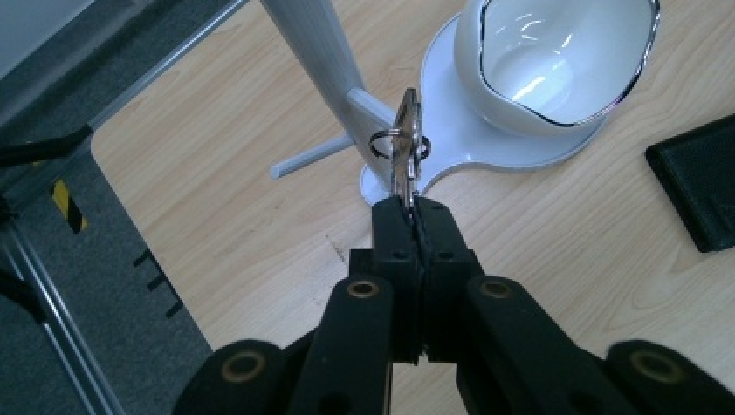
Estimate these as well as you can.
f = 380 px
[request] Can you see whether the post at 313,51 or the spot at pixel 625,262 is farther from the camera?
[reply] spot at pixel 625,262
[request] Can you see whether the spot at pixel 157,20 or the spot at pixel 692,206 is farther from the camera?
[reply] spot at pixel 157,20
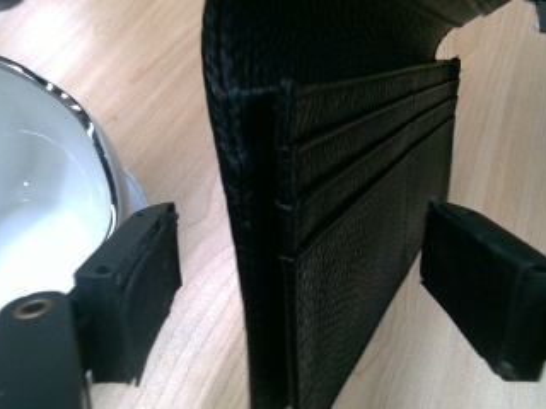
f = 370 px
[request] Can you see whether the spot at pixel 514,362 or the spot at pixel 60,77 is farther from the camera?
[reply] spot at pixel 60,77
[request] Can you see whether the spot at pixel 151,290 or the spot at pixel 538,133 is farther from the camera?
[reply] spot at pixel 538,133
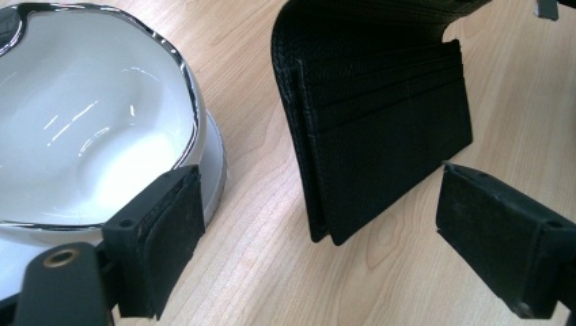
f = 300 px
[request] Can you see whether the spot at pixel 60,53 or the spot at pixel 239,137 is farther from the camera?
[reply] spot at pixel 239,137
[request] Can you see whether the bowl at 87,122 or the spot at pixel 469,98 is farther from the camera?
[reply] spot at pixel 469,98
